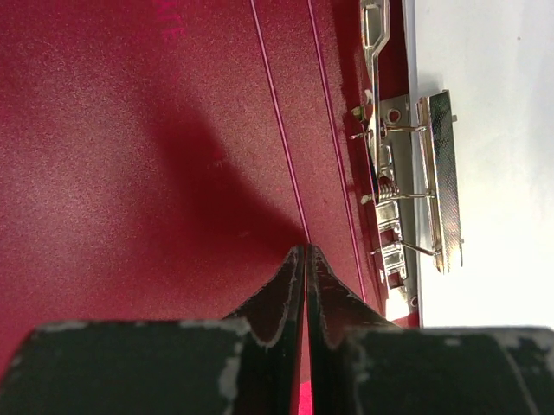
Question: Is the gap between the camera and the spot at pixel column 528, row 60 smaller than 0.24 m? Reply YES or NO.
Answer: YES.

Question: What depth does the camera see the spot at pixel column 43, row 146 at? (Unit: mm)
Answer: About 121 mm.

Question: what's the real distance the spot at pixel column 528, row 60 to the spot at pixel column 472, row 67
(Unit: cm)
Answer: About 2.6 cm.

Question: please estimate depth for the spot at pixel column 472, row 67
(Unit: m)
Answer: About 0.134 m.

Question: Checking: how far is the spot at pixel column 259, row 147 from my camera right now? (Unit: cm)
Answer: About 13.3 cm.

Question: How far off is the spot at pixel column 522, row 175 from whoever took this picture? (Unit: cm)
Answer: About 15.6 cm.

